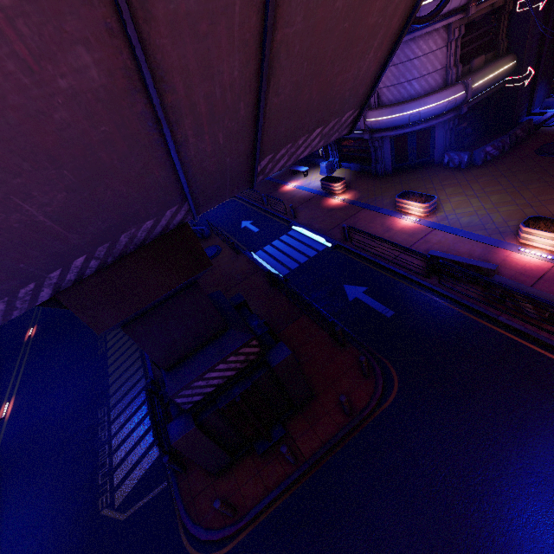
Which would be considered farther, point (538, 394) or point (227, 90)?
point (538, 394)

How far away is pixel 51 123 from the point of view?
255cm

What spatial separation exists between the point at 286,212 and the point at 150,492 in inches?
710

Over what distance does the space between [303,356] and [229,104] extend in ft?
31.1

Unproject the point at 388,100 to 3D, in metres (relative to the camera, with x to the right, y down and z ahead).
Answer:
(7.08, -11.21, 17.62)

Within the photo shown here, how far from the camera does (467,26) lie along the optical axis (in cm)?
1603

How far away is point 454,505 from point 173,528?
7868mm

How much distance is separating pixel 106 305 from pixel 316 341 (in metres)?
8.14

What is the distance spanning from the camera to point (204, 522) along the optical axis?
8.04 metres

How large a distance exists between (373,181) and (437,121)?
5.14m

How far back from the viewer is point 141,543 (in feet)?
27.3

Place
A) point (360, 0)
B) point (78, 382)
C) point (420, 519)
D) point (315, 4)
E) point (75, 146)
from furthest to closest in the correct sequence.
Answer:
1. point (78, 382)
2. point (420, 519)
3. point (360, 0)
4. point (315, 4)
5. point (75, 146)

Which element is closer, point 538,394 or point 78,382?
point 538,394

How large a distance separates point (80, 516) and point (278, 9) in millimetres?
14472

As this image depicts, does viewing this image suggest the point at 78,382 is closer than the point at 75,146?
No

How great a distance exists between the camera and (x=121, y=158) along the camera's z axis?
3.36m

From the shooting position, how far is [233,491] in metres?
8.41

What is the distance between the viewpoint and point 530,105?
19828 mm

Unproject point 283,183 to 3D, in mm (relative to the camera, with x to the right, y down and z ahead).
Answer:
(621, -8980, 26484)

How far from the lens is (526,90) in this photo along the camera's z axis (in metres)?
19.1

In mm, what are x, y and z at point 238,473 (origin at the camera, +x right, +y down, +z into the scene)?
(-1215, 6182, 8734)

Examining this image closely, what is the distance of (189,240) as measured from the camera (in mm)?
5809

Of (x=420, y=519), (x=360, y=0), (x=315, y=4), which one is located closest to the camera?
(x=315, y=4)
